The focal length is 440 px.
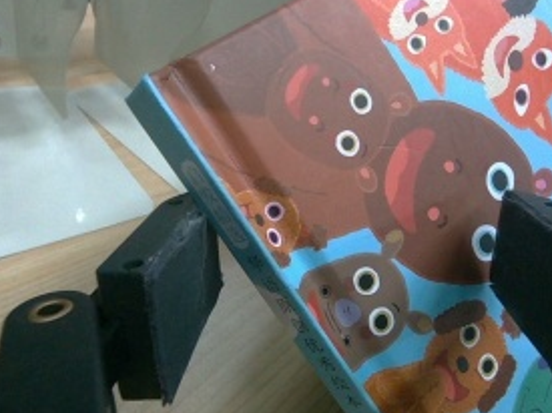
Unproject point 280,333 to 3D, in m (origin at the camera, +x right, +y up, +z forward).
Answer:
(0.002, -0.060, 0.204)

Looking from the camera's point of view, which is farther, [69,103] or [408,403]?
[69,103]

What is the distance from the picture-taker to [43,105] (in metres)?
0.29

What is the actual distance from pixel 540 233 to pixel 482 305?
0.04 meters

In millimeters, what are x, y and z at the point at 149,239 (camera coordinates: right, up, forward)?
(-22, -6, 78)

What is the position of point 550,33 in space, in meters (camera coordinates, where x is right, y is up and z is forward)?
(0.077, 0.049, 0.114)

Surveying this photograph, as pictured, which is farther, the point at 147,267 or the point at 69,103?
the point at 69,103

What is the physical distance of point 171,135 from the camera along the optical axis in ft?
0.32

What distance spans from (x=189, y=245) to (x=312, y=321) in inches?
1.32

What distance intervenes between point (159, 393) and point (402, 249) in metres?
0.06

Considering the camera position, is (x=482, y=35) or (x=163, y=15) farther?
(x=163, y=15)

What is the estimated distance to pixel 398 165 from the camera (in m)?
0.10

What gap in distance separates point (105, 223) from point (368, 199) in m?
0.18

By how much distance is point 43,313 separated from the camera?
0.07 m

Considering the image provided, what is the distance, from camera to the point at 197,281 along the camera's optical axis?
8.6 cm

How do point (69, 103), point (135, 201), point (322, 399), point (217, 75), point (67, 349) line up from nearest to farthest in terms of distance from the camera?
1. point (67, 349)
2. point (217, 75)
3. point (322, 399)
4. point (135, 201)
5. point (69, 103)

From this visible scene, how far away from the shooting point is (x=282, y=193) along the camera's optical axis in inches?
3.79

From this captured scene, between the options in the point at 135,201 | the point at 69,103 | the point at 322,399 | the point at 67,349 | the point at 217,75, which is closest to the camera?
the point at 67,349

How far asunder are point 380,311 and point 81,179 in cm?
20.9

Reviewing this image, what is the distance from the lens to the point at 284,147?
96mm

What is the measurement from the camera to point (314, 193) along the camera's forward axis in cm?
9.8

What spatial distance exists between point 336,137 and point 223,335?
0.416ft

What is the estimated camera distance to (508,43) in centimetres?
11.1
